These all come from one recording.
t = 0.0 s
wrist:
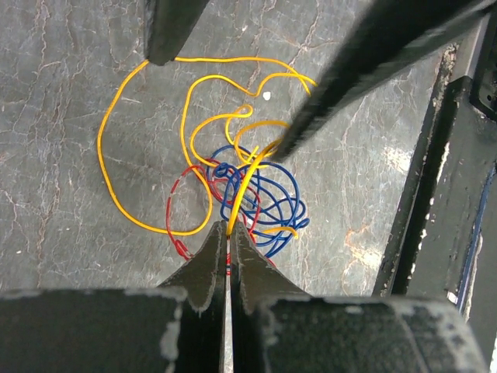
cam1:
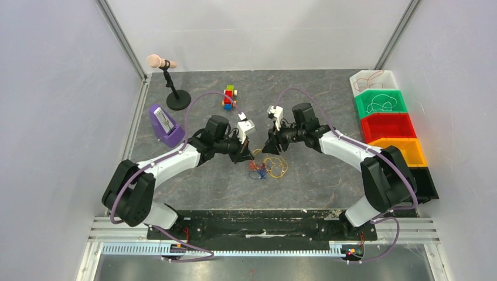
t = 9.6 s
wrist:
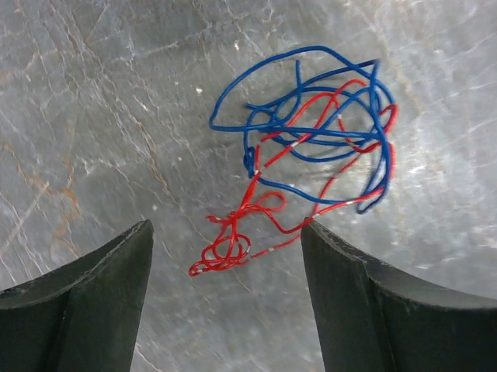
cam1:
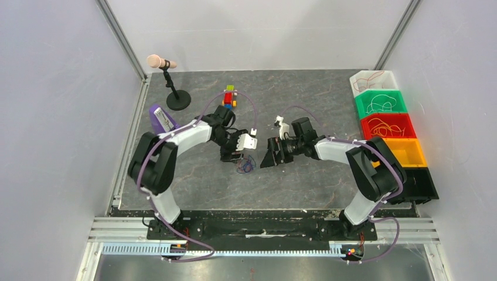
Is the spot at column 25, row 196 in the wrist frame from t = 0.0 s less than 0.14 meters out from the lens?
nope
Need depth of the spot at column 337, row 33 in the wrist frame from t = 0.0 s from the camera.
The spot at column 337, row 33 in the wrist frame from t = 0.0 s sits about 0.294 meters away.
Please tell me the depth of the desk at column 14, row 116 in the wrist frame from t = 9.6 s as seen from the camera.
Estimated at 0.160 meters.
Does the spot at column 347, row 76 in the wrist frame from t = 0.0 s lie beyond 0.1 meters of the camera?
nope
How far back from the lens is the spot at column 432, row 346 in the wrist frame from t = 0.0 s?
About 0.031 meters.
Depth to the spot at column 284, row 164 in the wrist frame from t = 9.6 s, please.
The depth is 0.164 meters.
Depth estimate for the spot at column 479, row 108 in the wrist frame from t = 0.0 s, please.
The camera is 0.349 meters from the spot at column 479, row 108 in the wrist frame from t = 0.0 s.
